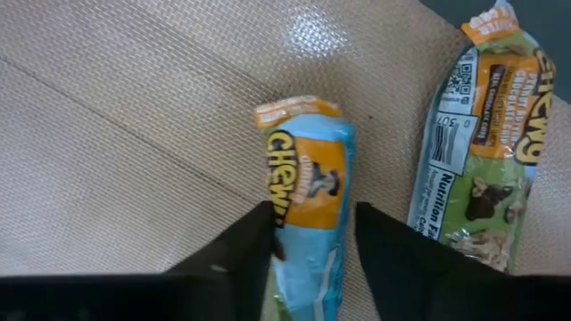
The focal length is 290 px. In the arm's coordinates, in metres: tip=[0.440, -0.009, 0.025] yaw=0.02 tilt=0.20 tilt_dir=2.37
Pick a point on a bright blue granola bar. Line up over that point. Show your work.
Bright blue granola bar: pixel (308, 193)
Where the gripper would land: (314, 213)
Error right in the picture ≈ -0.002 m
Error up in the picture ≈ 0.014 m
Picture right, in the arm's axes = (cos(yaw), sin(yaw)) = (cos(0.02), sin(0.02)) = (1.000, 0.020)
Picture up, in the arm's axes = (-sin(yaw), cos(yaw)) = (-0.020, 1.000)
Move = error right * picture right + error up * picture up = -0.002 * (1.000, 0.020) + 0.014 * (-0.020, 1.000) = (-0.002, 0.014) m
Goal = tip + move = (0.440, -0.009) + (-0.002, 0.014) = (0.438, 0.005) m
Length of the move = sqrt((-0.002)^2 + 0.014^2) = 0.014 m
Lined up to begin with (within 0.02 m)? 0.014 < 0.02, so yes
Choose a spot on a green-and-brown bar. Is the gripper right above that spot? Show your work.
Green-and-brown bar: pixel (485, 142)
Where the gripper would land: (314, 213)
Error right in the picture ≈ 0.053 m
Error up in the picture ≈ 0.030 m
Picture right, in the arm's axes = (cos(yaw), sin(yaw)) = (cos(0.02), sin(0.02)) = (1.000, 0.020)
Picture up, in the arm's axes = (-sin(yaw), cos(yaw)) = (-0.020, 1.000)
Move = error right * picture right + error up * picture up = 0.053 * (1.000, 0.020) + 0.030 * (-0.020, 1.000) = (0.052, 0.031) m
Goal = tip + move = (0.440, -0.009) + (0.052, 0.031) = (0.492, 0.022) m
Length of the move = sqrt(0.052^2 + 0.031^2) = 0.061 m
Lined up (within 0.02 m)? 0.061 >= 0.02, so no
